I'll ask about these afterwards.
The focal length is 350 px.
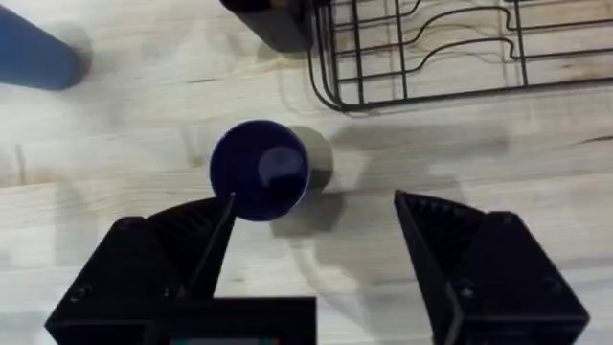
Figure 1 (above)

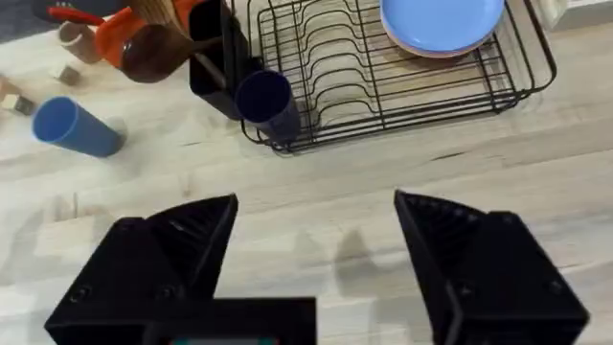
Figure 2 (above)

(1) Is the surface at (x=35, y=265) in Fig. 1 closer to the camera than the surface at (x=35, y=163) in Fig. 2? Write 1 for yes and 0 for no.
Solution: 1
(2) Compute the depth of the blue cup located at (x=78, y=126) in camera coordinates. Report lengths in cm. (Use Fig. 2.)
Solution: About 52.3 cm
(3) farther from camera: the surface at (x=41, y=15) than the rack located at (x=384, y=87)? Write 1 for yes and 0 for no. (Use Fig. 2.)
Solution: 1
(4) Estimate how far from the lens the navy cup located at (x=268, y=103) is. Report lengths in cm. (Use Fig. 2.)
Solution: About 50.8 cm
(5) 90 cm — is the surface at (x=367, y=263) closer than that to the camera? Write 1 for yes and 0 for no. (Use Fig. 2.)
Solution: 1
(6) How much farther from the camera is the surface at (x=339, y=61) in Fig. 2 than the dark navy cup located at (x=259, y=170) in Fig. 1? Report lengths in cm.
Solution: 23.0 cm
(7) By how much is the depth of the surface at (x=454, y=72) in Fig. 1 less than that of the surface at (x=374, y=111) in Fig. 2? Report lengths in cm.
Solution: 20.1 cm
